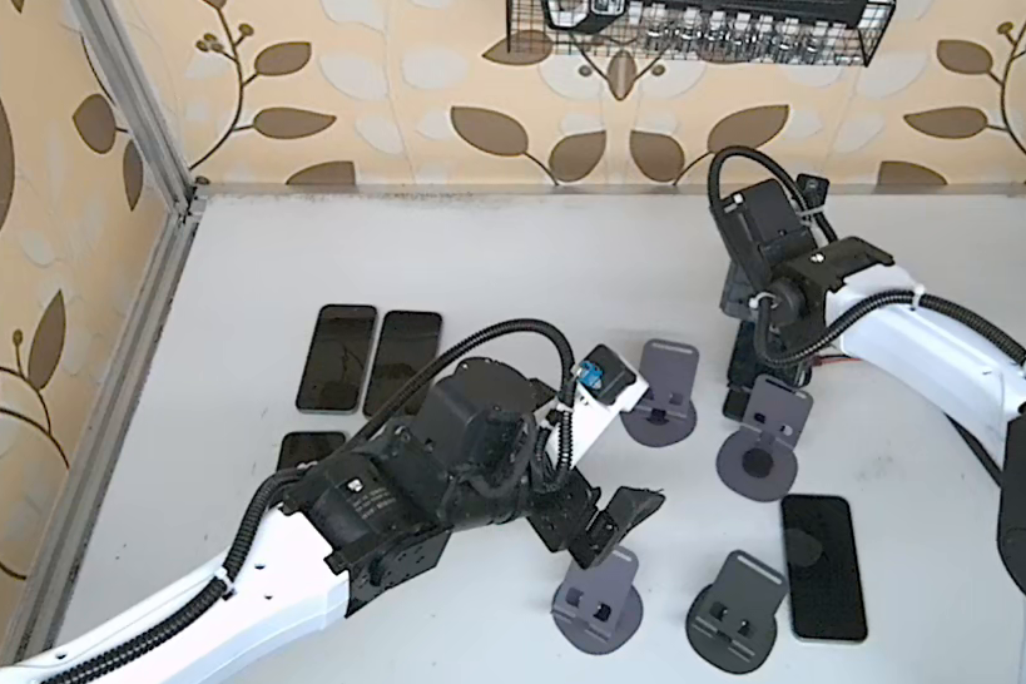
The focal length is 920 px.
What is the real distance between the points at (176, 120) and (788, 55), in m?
0.780
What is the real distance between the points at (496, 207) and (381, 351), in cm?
27.0
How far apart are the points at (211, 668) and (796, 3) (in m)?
0.703
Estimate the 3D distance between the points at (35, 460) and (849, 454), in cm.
85.9
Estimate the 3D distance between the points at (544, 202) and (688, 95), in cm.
23.5
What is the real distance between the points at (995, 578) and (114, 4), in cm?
105.5
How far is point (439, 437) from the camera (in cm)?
56.8
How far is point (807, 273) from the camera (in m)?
0.689
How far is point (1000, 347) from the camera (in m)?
0.573
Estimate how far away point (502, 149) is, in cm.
122.1
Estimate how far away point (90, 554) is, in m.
0.920
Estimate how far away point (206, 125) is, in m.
1.199
